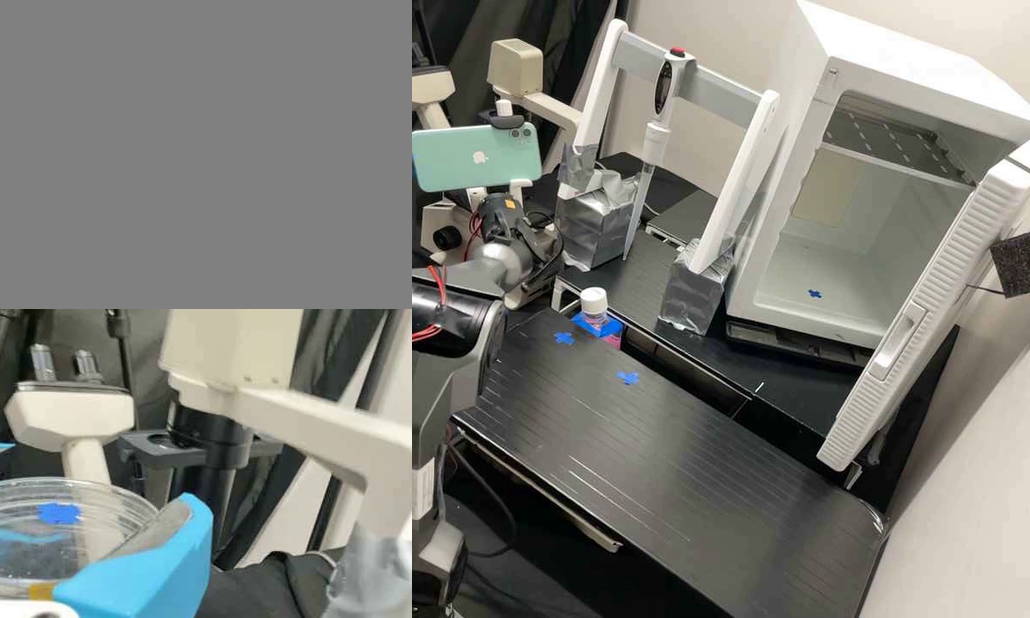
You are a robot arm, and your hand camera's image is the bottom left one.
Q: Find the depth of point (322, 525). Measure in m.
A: Point (322, 525) sits about 1.107 m away.
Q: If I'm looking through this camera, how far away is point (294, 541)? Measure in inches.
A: That's 47.1 in.
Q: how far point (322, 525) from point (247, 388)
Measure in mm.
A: That's roughly 912 mm.
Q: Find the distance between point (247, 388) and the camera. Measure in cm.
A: Point (247, 388) sits about 26.0 cm away.
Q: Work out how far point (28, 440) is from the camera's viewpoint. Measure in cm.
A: Maybe 45.3 cm.
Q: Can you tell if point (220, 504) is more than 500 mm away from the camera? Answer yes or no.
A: no
